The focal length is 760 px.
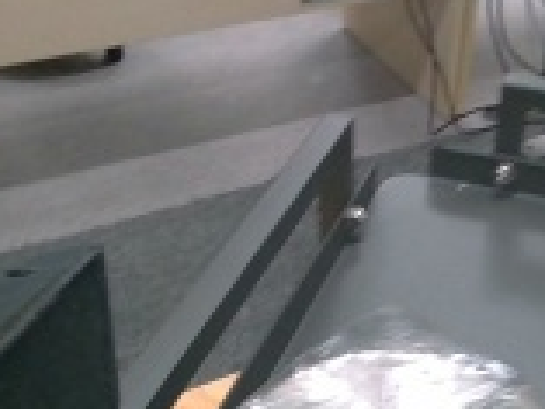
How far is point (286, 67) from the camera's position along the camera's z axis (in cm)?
221.2

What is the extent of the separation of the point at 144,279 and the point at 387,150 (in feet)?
2.253

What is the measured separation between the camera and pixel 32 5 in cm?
142.7

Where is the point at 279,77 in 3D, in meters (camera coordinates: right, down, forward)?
(0.027, -0.356, 2.159)

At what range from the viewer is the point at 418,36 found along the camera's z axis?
193.5 cm

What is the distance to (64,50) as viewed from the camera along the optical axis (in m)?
1.496

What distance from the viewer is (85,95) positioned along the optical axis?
2.100 meters

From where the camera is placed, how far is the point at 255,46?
2334mm

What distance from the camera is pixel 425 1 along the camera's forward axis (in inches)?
70.89

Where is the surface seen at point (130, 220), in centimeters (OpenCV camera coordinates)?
(-29.3, 3.5, 164.1)

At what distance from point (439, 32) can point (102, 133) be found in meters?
0.868

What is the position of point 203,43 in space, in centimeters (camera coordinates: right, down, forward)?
(-20.3, -49.2, 237.0)

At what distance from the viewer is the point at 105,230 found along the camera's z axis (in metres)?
1.614

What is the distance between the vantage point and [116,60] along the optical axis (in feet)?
7.450
